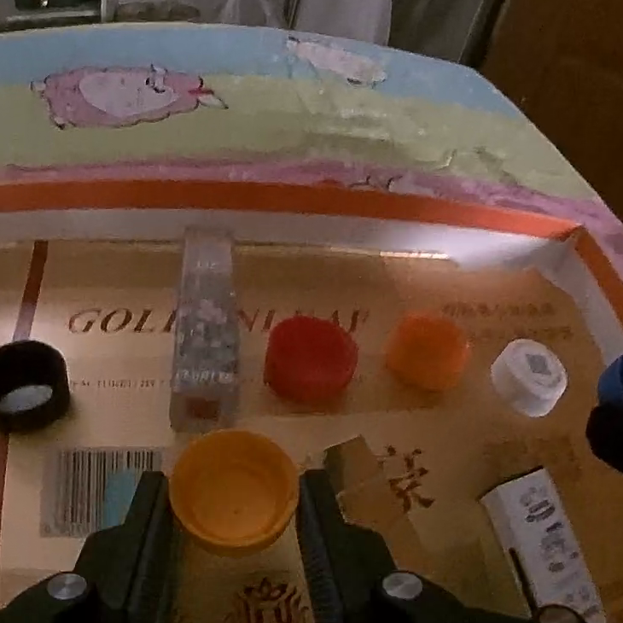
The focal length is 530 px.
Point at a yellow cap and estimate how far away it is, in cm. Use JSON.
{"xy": [235, 502], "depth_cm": 11.9}
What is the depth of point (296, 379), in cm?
16.4
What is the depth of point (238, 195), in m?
0.199
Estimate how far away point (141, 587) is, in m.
0.082
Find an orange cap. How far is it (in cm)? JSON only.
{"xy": [427, 350], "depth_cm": 17.7}
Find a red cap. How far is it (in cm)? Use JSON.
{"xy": [311, 358], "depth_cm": 16.7}
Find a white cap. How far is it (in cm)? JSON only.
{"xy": [529, 375], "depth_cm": 17.2}
